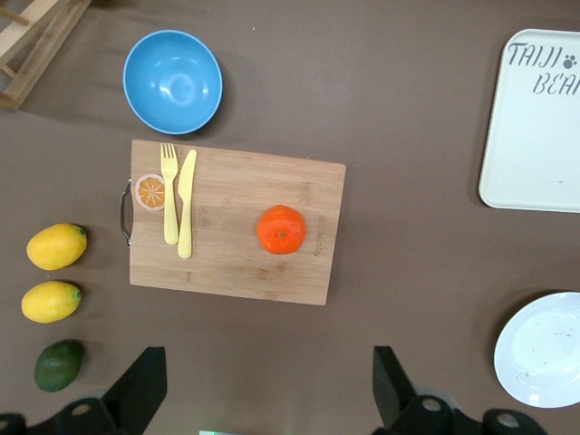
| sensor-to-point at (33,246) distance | 522 mm. |
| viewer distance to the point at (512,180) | 563 mm. |
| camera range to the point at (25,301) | 545 mm. |
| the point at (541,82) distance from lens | 534 mm. |
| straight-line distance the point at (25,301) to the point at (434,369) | 701 mm. |
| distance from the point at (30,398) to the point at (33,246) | 325 mm. |
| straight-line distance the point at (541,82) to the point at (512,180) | 152 mm. |
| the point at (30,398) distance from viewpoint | 641 mm. |
